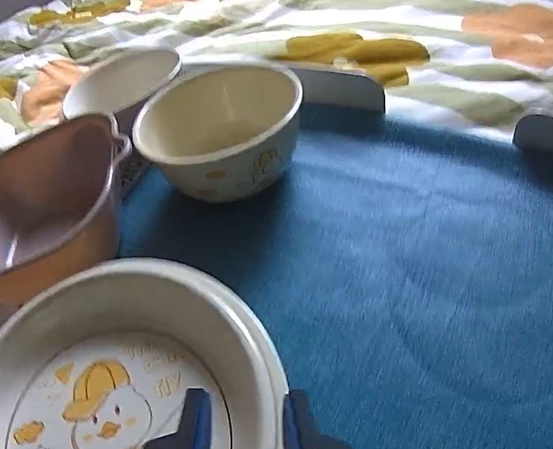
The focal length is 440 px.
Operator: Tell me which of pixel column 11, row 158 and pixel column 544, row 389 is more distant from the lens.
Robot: pixel column 11, row 158
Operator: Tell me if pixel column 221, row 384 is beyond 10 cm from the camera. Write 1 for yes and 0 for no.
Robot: 1
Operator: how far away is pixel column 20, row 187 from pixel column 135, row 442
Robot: 24.6 cm
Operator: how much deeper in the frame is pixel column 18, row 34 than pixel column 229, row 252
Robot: 72.8 cm
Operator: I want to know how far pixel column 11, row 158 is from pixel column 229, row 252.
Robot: 20.3 cm
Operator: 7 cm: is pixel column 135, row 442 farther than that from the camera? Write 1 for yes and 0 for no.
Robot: 1
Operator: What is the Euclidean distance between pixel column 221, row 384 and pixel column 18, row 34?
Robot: 123.8 cm
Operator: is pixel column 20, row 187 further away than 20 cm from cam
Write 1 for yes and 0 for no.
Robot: 1
